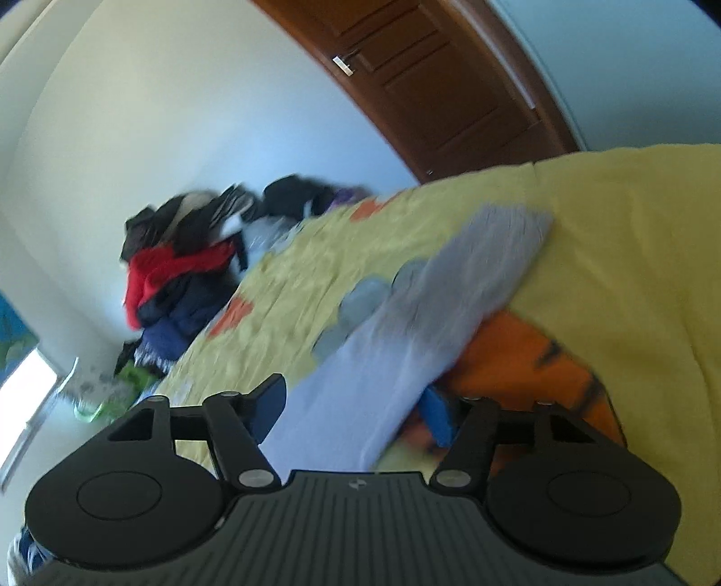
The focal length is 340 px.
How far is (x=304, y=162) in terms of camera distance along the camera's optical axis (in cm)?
172.8

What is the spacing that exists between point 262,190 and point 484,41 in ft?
5.218

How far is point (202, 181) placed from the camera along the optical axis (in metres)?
1.736

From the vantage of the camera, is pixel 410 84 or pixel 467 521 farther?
pixel 410 84

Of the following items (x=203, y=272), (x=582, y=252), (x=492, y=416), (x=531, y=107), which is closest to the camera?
(x=492, y=416)

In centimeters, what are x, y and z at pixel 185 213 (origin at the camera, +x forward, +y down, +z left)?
(156.4, -45.7, 89.5)

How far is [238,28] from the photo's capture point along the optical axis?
4.369 feet

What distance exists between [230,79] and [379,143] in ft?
3.048

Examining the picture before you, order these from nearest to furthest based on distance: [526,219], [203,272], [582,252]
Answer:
1. [582,252]
2. [526,219]
3. [203,272]

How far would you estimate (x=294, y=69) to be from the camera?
1.486m

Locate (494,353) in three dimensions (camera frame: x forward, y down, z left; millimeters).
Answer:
(126, 21, -55)

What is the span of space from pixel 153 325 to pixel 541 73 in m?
1.726

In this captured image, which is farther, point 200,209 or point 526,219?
point 200,209

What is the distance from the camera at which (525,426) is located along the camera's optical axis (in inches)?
2.96

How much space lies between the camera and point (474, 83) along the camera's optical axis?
1532 mm

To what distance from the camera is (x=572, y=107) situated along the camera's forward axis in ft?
2.057

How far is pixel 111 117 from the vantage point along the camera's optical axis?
1476 mm

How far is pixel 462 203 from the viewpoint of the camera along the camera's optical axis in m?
0.220

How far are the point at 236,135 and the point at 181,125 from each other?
0.366 meters

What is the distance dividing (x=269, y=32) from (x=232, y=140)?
2.236 feet

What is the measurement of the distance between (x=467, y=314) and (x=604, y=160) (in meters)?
0.126

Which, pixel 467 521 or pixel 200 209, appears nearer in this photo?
pixel 467 521

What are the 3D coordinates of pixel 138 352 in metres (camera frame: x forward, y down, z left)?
(1.423, 0.260, 1.093)
